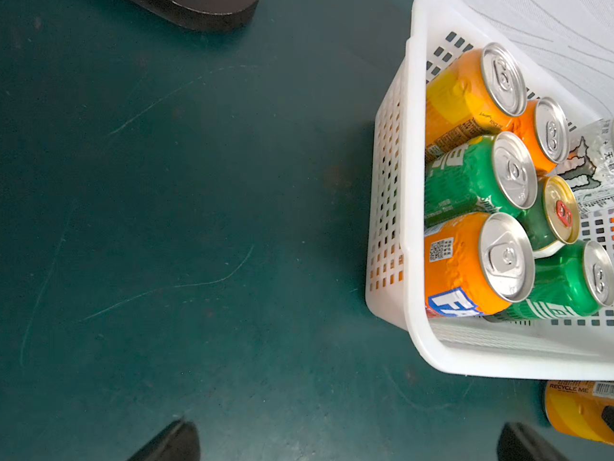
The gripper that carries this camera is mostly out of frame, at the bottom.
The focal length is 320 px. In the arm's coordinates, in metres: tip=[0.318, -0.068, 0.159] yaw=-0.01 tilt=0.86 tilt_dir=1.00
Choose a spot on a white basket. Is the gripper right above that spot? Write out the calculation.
White basket: pixel (531, 364)
Spot straight below the gripper: (234, 384)
Error right in the picture ≈ 0.178 m
Error up in the picture ≈ 0.011 m
Picture right, in the arm's axes = (cos(yaw), sin(yaw)) = (cos(-0.01), sin(-0.01)) = (1.000, -0.010)
Picture up, in the arm's axes = (-sin(yaw), cos(yaw)) = (0.010, 1.000)
Move = error right * picture right + error up * picture up = 0.178 * (1.000, -0.010) + 0.011 * (0.010, 1.000) = (0.178, 0.009) m
Target = tip + move = (0.318, -0.068) + (0.178, 0.009) = (0.496, -0.059) m
Length of the move = sqrt(0.178^2 + 0.009^2) = 0.178 m
Lined up (within 0.02 m)? 0.178 >= 0.02, so no
